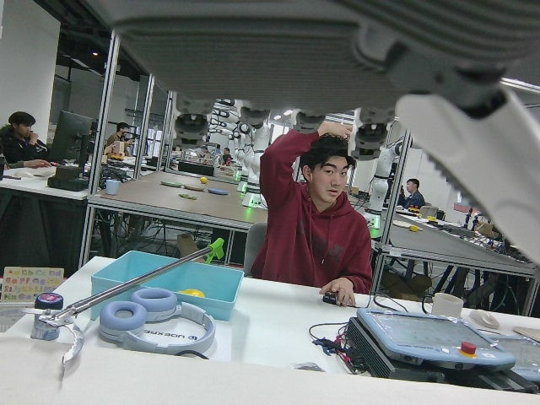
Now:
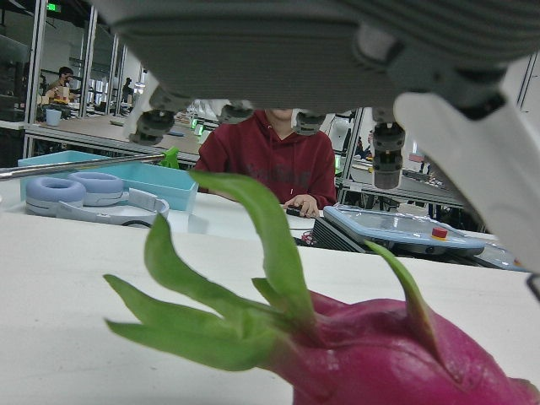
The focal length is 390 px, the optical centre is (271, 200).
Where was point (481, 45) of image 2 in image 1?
on the gripper
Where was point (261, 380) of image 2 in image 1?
out of view
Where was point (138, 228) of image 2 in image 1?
[189, 358]
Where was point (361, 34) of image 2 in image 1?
on the gripper
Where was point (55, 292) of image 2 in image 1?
out of view
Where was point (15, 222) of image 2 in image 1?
[93, 359]
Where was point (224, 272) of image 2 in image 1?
out of view
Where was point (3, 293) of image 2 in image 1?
out of view
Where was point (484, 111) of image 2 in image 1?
on the gripper
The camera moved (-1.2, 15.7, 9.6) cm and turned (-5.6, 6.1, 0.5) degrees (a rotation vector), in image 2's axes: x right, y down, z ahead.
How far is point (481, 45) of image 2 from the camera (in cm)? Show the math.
Same point in image 1: it moves with the camera, so can't triangulate
Depth by eye ≈ 6.9 cm
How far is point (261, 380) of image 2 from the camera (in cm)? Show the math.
Same point in image 1: out of view, so can't triangulate
Depth by eye ≈ 27.7 cm
